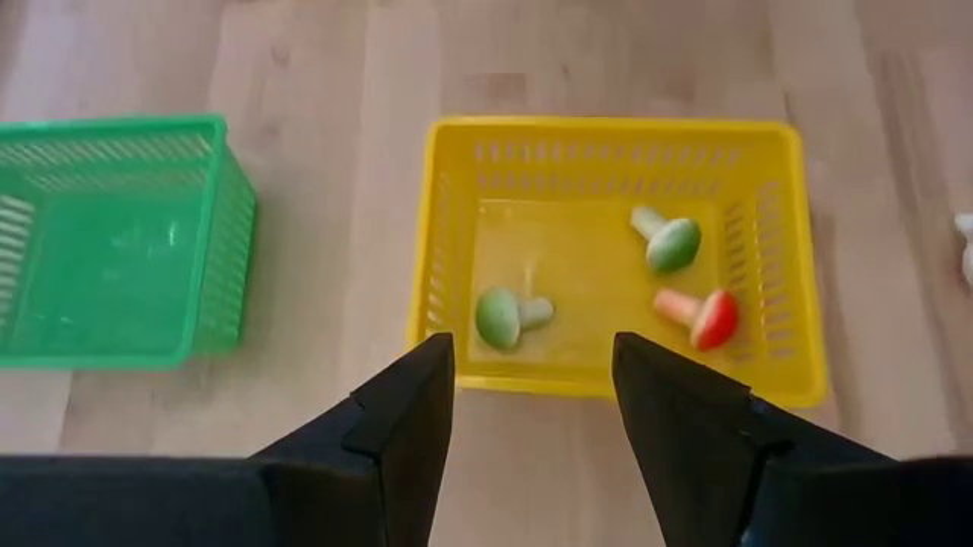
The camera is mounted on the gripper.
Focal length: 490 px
Operator: I need to center on the green-stemmed mushroom @ <674, 236>. Shift left or right?
Robot: right
Operator: Exercise: find the lateral displacement from the fingertips to the yellow basket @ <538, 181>. I need it in centimetres.
Robot: 1.3 cm to the right
Operator: Given the gripper's current pointing direction, how far ahead of the fingertips is the yellow basket in centimetres?
Robot: approximately 14.7 cm
Operator: Along the approach direction, how far must the gripper still advance to reach the green-stemmed mushroom @ <674, 236> in centimetres?
Robot: approximately 11.5 cm
